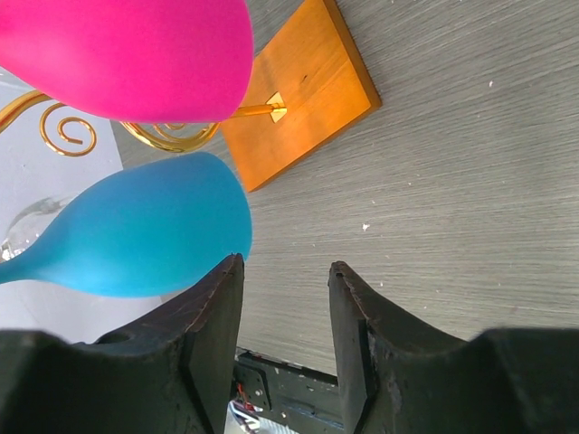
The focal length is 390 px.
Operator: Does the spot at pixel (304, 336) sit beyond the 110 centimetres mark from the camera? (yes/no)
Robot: No
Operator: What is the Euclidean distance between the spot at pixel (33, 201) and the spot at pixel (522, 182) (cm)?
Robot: 83.5 centimetres
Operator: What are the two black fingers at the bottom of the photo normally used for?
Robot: Gripping and picking things up
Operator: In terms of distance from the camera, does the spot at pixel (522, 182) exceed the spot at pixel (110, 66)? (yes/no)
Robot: Yes
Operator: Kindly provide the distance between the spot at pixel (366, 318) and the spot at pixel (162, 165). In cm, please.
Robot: 18.6 centimetres
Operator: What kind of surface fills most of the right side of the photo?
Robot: A grey wood-grain surface
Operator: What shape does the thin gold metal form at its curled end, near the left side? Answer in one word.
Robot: Spiral
